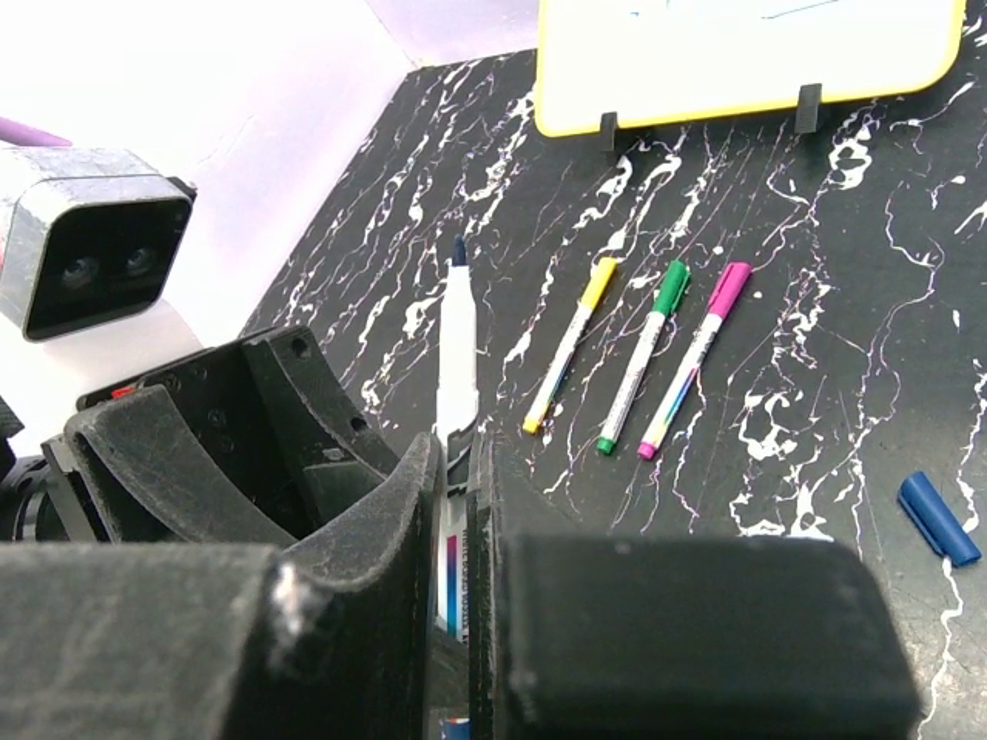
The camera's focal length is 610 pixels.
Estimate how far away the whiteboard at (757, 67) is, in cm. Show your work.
Real size ≈ 29.6 cm
Opposite edges: (537, 67), (947, 67)
Size in pixels = 947 − 537 = 410 px
Depth = focal length × real size / size in pixels = 610 × 29.6 / 410 = 44.0 cm
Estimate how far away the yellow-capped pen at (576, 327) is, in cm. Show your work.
Real size ≈ 14.2 cm
Opposite edges: (527, 432), (609, 258)
Size in pixels = √((609 − 527)² + (432 − 258)²) = 192 px
Depth = focal length × real size / size in pixels = 610 × 14.2 / 192 = 45.1 cm
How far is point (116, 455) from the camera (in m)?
0.138
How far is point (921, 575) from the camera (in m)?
0.269
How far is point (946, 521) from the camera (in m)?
0.265
